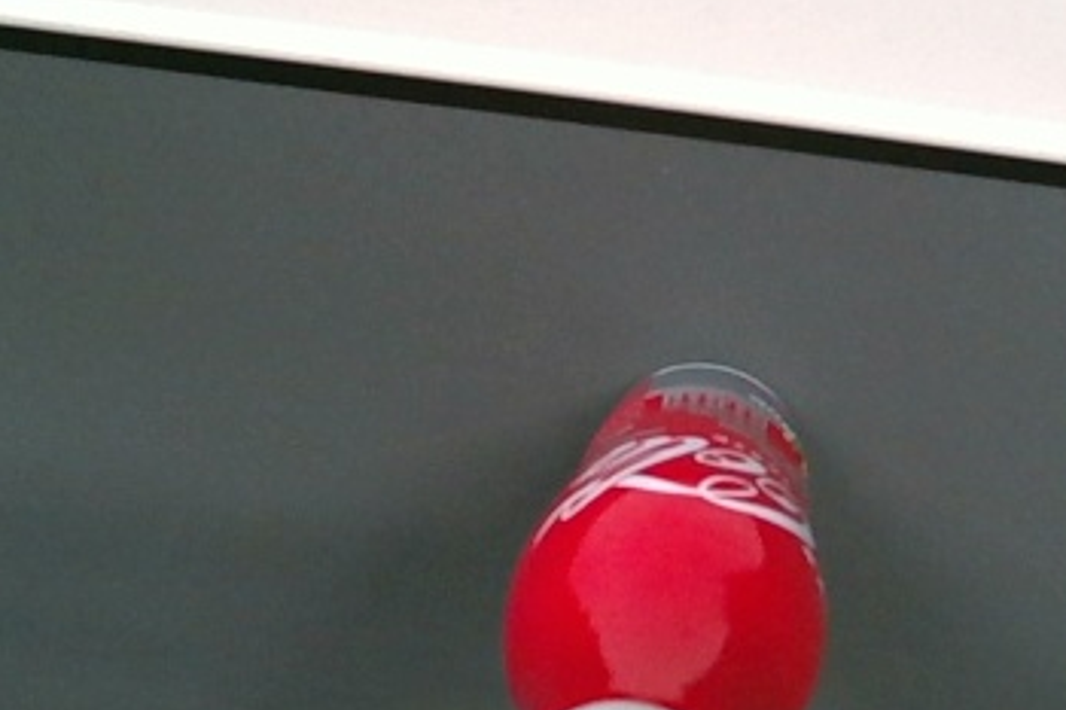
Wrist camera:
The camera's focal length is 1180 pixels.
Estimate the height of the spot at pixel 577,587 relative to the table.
~5.1 inches
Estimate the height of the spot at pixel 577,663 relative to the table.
~5.5 inches
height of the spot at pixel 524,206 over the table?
~0.0 inches
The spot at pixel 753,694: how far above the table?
~5.4 inches
